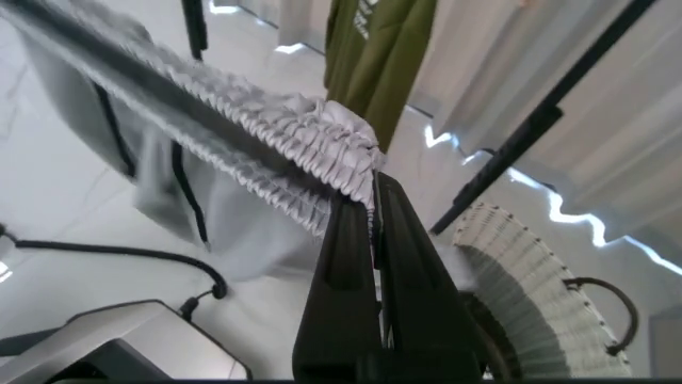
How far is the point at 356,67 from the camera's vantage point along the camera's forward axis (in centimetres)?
52.8

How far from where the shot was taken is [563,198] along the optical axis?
1401mm

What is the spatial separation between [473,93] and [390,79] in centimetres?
94.7

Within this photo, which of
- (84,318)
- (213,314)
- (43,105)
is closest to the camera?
(84,318)

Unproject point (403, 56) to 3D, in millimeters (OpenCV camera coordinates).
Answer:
(82, -172, 437)

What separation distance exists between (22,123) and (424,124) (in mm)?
1472

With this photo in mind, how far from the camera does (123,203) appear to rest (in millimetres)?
1051

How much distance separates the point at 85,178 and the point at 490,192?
1437mm

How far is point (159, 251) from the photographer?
994 millimetres

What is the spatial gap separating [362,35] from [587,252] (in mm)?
1312

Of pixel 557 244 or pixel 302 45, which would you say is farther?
pixel 302 45

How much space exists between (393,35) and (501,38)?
894 millimetres

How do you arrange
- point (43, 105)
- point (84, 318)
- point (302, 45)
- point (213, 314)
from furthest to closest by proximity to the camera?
point (302, 45)
point (43, 105)
point (213, 314)
point (84, 318)

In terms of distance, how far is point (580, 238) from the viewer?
4.451ft

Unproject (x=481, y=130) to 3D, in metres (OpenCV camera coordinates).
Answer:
(0.561, -0.240, 1.356)

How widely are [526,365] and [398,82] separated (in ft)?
2.57

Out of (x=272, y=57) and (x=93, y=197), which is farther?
(x=272, y=57)

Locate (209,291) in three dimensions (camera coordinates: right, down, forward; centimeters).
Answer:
(-35.9, 27.8, 95.7)

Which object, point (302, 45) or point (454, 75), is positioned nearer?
point (454, 75)

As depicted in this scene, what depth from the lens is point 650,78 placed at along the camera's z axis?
1.02m

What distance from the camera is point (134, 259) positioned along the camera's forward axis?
0.97 meters

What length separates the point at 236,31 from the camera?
1601 mm

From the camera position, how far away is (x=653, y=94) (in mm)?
1043
